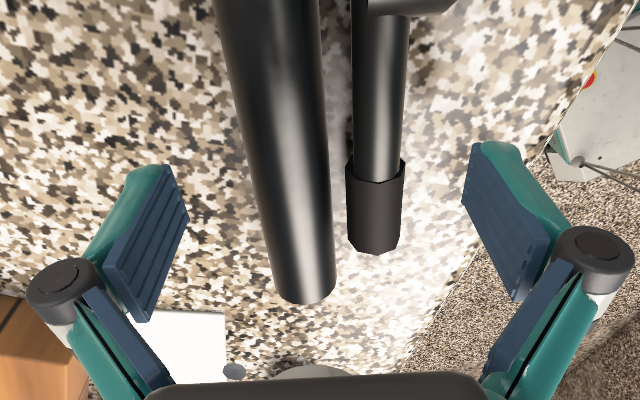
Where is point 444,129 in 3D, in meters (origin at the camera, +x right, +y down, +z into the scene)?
(0.053, -0.030, 0.172)

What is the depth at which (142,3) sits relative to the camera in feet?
0.45

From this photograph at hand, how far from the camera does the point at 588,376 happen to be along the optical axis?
5.821 feet

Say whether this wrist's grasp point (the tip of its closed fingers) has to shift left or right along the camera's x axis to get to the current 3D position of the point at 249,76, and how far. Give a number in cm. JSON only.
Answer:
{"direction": "left", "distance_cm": 2.2}

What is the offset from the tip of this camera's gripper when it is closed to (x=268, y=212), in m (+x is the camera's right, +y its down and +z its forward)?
(-0.021, 0.011, 0.022)

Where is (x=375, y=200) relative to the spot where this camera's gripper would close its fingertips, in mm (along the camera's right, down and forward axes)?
(21, 6, 19)

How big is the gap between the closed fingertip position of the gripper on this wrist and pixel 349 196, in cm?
3.1

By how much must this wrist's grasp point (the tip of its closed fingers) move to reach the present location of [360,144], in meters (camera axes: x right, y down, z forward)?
(0.014, -0.014, 0.007)

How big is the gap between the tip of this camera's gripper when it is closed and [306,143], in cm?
1.4

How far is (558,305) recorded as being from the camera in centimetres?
7.9

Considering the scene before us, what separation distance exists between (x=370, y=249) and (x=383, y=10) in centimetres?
9.7

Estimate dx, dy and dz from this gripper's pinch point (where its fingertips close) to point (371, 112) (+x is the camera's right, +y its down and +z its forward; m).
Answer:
(0.016, -0.023, -0.005)

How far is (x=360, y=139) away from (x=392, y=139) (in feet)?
0.04

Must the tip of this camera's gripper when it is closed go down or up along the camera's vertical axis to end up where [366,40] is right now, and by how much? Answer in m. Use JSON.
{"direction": "up", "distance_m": 0.040}

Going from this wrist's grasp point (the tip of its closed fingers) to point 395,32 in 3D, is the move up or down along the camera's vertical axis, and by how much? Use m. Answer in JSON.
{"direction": "up", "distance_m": 0.042}

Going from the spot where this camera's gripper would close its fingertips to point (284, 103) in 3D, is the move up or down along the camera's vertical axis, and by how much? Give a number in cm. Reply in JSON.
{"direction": "up", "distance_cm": 2.4}

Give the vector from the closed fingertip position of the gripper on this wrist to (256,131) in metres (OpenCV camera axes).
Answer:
(-0.022, -0.017, -0.002)

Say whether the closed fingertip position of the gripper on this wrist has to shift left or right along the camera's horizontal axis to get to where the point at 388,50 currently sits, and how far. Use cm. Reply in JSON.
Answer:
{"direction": "right", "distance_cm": 1.9}

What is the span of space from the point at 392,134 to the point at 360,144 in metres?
0.01

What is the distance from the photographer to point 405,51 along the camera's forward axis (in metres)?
0.12
